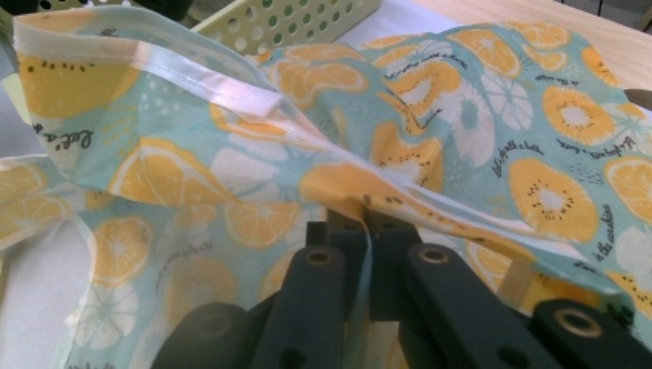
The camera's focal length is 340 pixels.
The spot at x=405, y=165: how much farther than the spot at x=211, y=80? 5.7 cm
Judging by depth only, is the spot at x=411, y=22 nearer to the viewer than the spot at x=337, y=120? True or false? False
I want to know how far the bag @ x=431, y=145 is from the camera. 19.7 cm
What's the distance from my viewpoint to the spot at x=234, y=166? 11.7 cm
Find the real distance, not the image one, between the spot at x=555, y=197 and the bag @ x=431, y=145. 8.2 cm
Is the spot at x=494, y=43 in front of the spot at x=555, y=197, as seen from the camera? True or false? False
